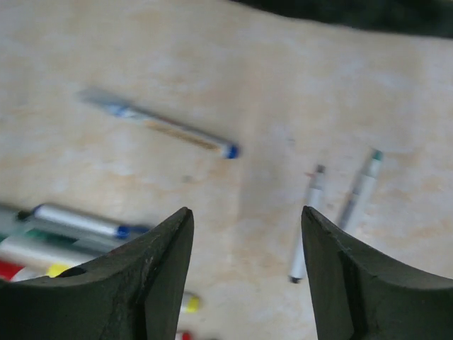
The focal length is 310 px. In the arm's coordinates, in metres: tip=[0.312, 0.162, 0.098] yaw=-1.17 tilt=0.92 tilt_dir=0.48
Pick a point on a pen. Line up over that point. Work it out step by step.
Pen: at (316, 183)
Where the gripper would land: (261, 204)
Gap right in the picture: about 0.041 m
Gap up in the picture: about 0.015 m
Picture right, in the arm's axes = (cos(yaw), sin(yaw)) = (cos(-1.17), sin(-1.17)) = (0.390, -0.921)
Picture up, in the arm's axes = (-sin(yaw), cos(yaw)) = (0.921, 0.390)
Move = gap right * picture right + gap up * picture up = 0.041 * (0.390, -0.921) + 0.015 * (0.921, 0.390) = (0.030, -0.032) m
Target = tip + move = (0.312, 0.162) + (0.030, -0.032) = (0.342, 0.130) m
Distance to move = sqrt(0.030^2 + (-0.032)^2) = 0.044 m
Lined up before moving (within 0.02 m)? 0.044 >= 0.02, so no
